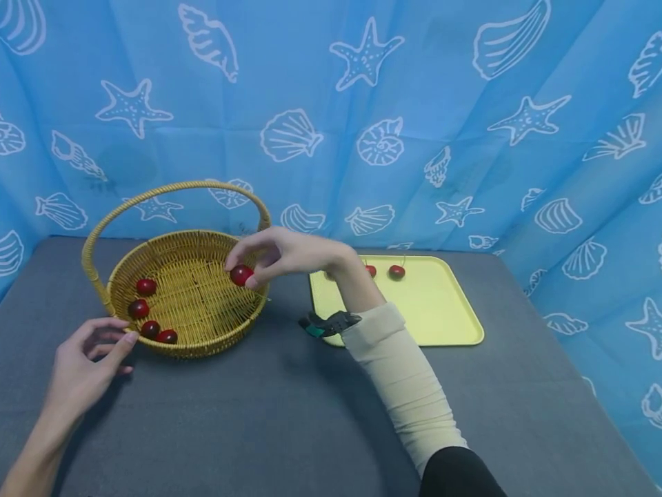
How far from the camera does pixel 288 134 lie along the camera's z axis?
0.507m

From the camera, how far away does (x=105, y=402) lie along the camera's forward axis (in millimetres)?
430

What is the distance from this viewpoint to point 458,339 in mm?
625

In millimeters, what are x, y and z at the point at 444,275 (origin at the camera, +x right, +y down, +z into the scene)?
(231, 62, 720)

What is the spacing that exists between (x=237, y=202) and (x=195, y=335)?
0.902 feet

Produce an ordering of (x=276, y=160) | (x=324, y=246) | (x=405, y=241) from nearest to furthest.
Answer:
(x=324, y=246) → (x=276, y=160) → (x=405, y=241)

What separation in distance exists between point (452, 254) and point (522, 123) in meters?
0.336

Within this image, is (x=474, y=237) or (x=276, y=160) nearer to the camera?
(x=276, y=160)

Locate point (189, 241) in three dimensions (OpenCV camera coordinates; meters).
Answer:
(-0.271, -0.014, 0.599)

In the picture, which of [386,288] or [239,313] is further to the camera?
[386,288]

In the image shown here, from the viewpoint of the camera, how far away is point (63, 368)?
1.140 ft

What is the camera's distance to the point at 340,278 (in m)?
0.428

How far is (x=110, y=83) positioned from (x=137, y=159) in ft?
0.421

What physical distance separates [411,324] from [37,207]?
75.6 cm

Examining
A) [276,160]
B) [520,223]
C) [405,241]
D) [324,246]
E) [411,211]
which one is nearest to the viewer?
[324,246]

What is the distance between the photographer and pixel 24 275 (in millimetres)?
530

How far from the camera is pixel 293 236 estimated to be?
1.380 feet

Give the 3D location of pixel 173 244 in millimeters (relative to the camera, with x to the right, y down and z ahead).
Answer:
(-302, -7, 593)

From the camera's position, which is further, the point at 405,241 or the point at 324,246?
the point at 405,241

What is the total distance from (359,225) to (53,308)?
0.590 meters

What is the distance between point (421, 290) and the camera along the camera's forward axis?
0.692 metres

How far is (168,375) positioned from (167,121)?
42.9cm

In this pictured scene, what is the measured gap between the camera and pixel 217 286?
1.957 feet
